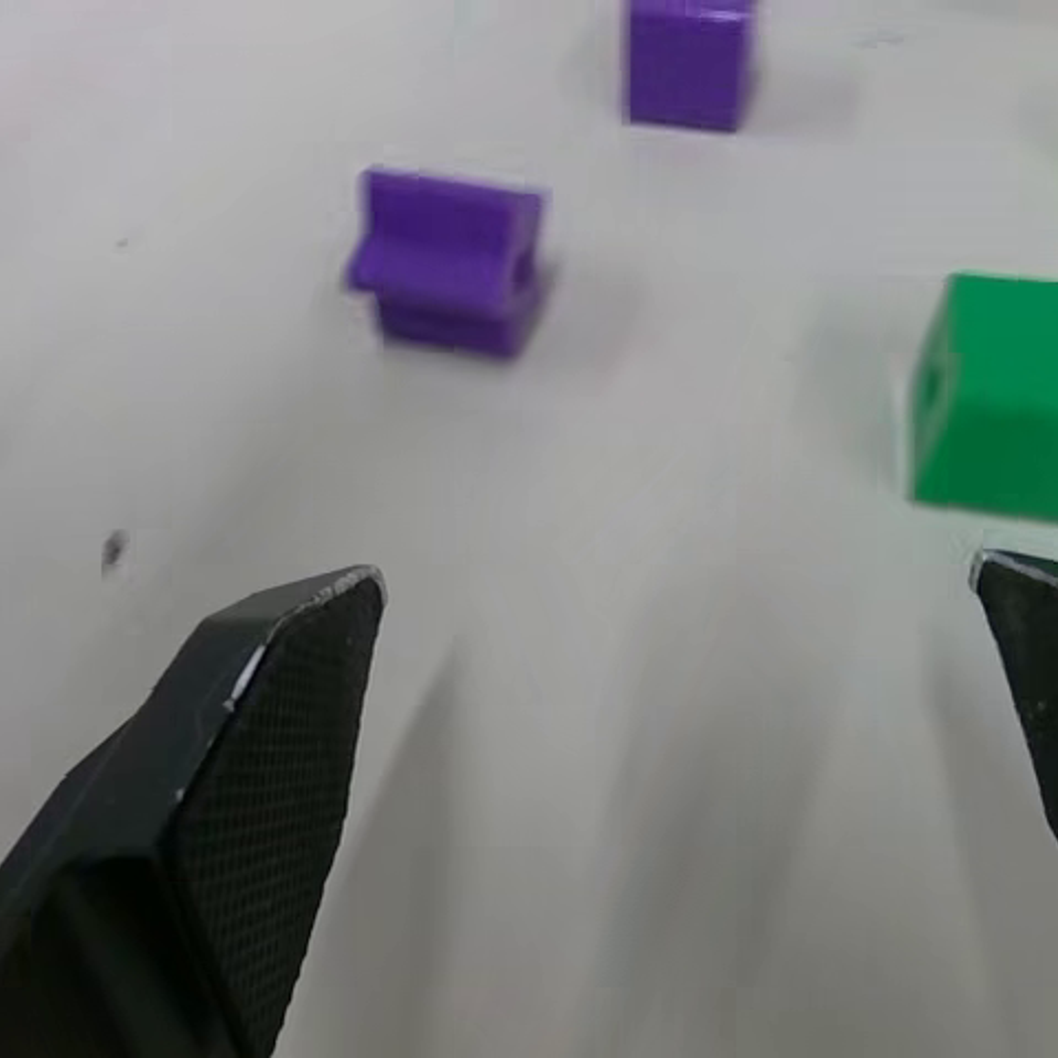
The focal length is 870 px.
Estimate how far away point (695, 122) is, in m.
0.21
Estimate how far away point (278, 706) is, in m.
0.07
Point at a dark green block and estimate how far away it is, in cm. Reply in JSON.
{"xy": [1034, 395], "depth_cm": 12.5}
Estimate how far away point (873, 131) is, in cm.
21.6
